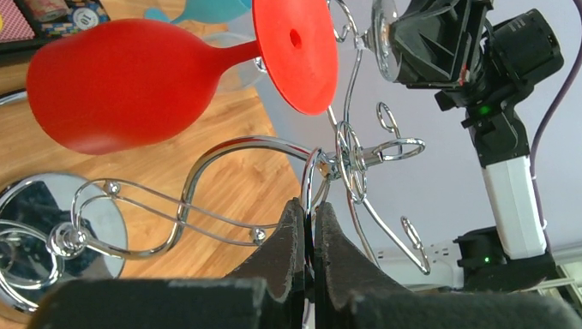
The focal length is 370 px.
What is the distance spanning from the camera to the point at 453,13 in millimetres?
327

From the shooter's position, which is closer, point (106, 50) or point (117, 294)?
point (117, 294)

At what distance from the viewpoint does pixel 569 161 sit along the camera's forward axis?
0.74 metres

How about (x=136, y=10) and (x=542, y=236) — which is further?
(x=136, y=10)

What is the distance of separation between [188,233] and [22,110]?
0.836 feet

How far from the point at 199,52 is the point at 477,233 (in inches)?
21.33

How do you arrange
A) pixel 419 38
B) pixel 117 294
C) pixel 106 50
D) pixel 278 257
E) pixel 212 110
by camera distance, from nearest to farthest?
pixel 117 294, pixel 278 257, pixel 106 50, pixel 419 38, pixel 212 110

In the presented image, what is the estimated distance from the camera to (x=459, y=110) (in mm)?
787

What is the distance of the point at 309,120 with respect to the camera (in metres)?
0.90

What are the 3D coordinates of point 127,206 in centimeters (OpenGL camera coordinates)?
(-20.3, -5.3, -47.4)

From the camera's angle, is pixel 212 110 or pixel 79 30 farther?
pixel 212 110

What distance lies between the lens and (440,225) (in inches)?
34.95

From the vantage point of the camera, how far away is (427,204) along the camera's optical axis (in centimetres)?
88.0

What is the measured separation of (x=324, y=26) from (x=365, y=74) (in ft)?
2.16

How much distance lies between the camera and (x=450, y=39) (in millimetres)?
330

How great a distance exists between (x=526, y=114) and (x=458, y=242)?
0.35 meters

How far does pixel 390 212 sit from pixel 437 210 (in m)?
0.11

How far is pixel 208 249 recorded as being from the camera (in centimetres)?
57.9

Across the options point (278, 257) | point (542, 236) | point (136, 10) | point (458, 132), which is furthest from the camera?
point (458, 132)

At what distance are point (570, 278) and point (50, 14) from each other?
18.891 ft

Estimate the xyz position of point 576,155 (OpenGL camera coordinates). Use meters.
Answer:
(0.597, 0.019, -0.733)

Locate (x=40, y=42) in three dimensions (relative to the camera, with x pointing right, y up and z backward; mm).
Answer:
(-261, 128, -400)

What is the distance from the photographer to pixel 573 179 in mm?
750
